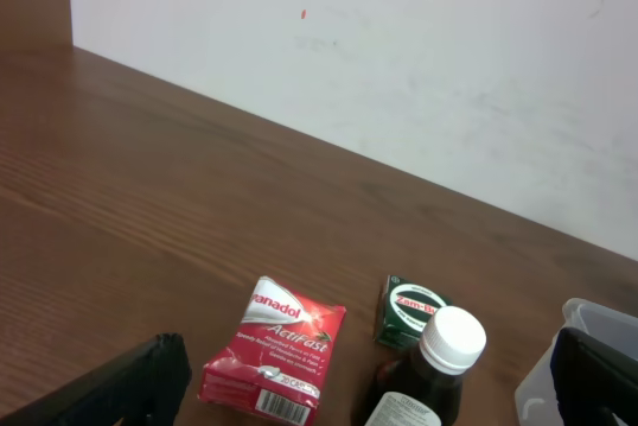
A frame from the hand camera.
- wrist-cam vertical offset from the tool axis to the bottle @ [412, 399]: down: 10.8 cm
- the green box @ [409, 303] horizontal offset from tool tip: right: 4.2 cm
- the green box observed depth: 33.3 cm
- required lateral move for the bottle: right
- the bottle axial distance ahead of gripper: 7.1 cm
